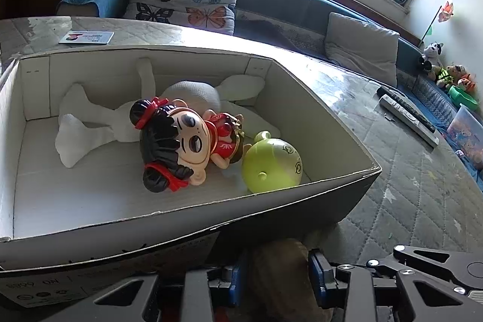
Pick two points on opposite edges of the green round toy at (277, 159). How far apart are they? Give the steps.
Physical size ~ 4.5 cm
Edges: (242, 166), (299, 155)
Apparent size = sqrt((299 - 242)**2 + (166 - 155)**2) = 58 px
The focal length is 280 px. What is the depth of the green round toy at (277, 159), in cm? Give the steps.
Distance = focal length * physical size / apparent size = 280 * 4.5 / 58 = 21.7 cm
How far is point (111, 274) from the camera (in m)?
0.11
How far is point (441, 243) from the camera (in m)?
0.32
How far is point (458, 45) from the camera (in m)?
1.82
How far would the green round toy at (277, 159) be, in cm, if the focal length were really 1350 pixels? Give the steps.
Distance = focal length * physical size / apparent size = 1350 * 4.5 / 58 = 104.7 cm
